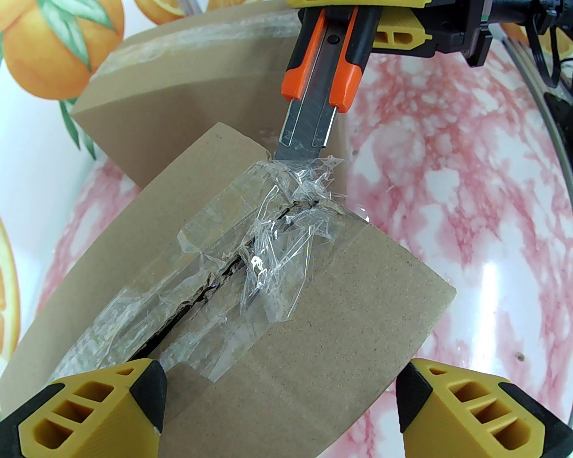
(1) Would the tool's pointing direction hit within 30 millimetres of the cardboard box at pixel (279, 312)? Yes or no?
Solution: yes
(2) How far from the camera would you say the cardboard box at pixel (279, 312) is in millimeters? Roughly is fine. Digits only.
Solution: 95
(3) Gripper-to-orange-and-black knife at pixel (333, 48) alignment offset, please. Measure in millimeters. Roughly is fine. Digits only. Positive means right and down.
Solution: +31, -102
